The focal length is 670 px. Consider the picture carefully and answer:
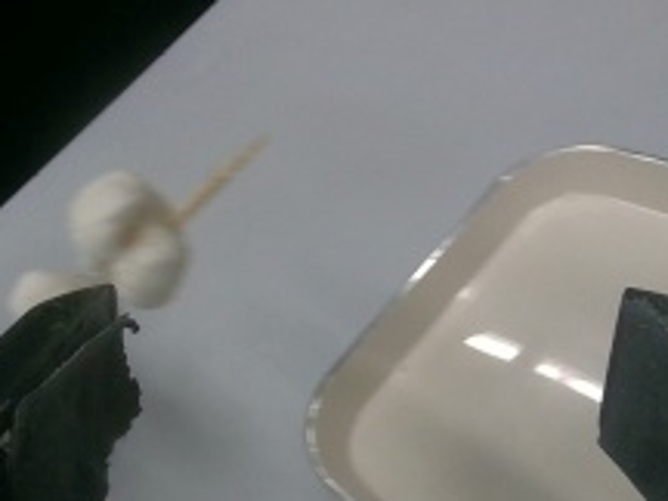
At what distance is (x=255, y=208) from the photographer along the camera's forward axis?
1.082 ft

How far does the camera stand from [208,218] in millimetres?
340

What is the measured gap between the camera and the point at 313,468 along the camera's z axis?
0.205 meters

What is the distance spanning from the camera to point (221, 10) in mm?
492

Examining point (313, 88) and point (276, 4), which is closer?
point (313, 88)

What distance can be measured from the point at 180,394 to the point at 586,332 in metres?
0.157

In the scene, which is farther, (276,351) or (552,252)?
(276,351)

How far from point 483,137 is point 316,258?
0.089 meters

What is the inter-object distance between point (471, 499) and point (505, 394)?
3.5 centimetres

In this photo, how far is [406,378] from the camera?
0.233m

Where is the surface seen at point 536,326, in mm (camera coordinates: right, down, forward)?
(67, 25, 226)

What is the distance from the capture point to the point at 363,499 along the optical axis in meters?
0.200

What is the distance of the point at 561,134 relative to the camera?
0.916 feet

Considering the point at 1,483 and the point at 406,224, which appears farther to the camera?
the point at 406,224

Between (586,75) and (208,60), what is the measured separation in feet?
0.824

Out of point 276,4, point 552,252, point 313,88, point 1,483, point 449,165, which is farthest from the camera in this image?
point 276,4

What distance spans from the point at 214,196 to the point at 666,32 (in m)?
0.218

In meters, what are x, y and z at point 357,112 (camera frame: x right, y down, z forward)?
(0.011, -0.069, 0.345)

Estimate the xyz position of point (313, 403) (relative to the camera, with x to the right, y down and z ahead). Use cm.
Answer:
(-0.7, 5.1, 22.1)

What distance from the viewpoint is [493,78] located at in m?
0.319

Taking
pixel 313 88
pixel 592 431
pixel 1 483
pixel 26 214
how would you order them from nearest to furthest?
pixel 1 483, pixel 592 431, pixel 313 88, pixel 26 214

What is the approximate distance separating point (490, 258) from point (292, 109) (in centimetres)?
16.6

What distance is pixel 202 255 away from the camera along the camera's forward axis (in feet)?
1.064
